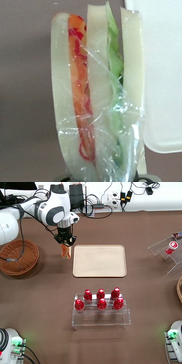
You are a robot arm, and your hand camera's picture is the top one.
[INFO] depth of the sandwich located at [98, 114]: 0.10 meters
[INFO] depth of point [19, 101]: 0.36 meters
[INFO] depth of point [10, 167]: 0.41 meters
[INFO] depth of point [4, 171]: 0.41 meters
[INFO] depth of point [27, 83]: 0.34 meters
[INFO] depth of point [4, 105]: 0.36 meters
